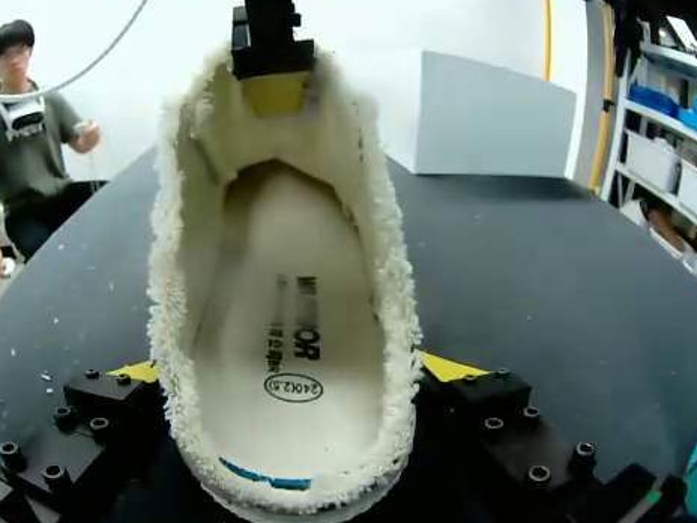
Hey, which is nearer the camera, the spot at pixel (473, 123) or the spot at pixel (379, 454)?
the spot at pixel (379, 454)

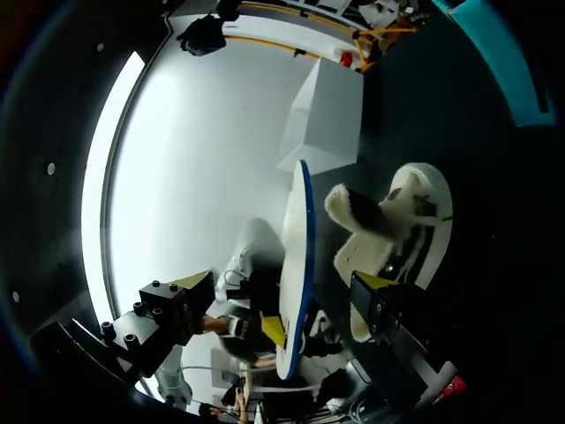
Hey, which is nearer the camera, the spot at pixel (384, 269) or the spot at pixel (422, 109)?
the spot at pixel (384, 269)

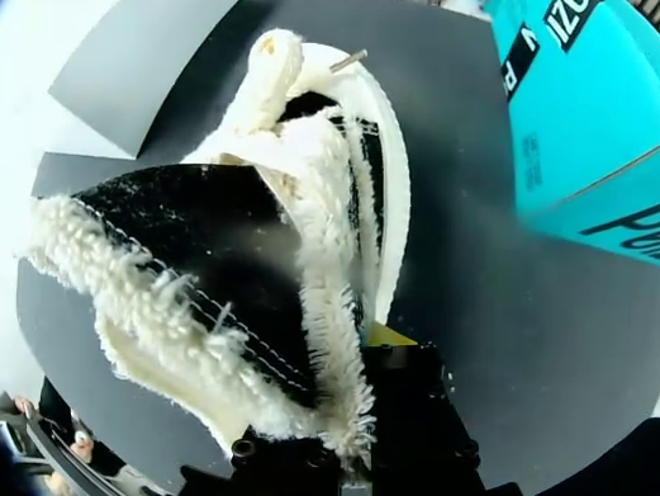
Hey, which is nearer the camera, the spot at pixel (526, 61) or the spot at pixel (200, 122)?
the spot at pixel (526, 61)

